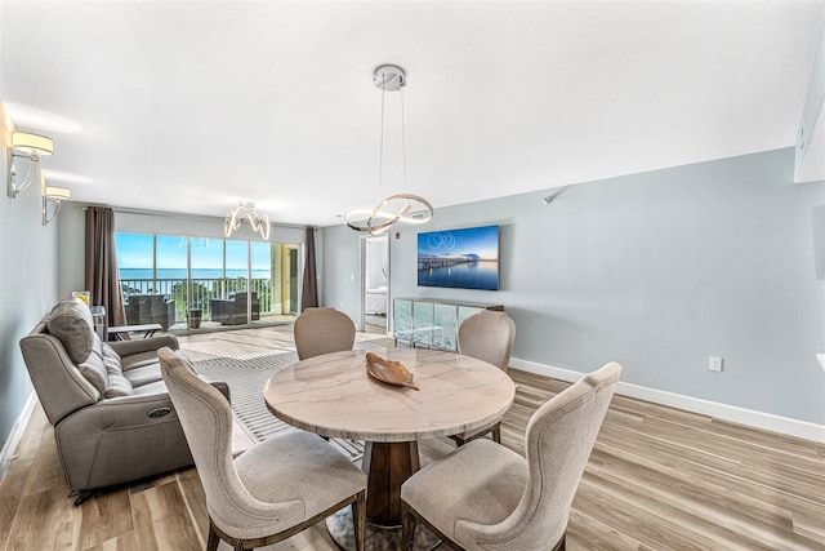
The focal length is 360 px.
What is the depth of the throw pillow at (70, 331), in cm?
214.1
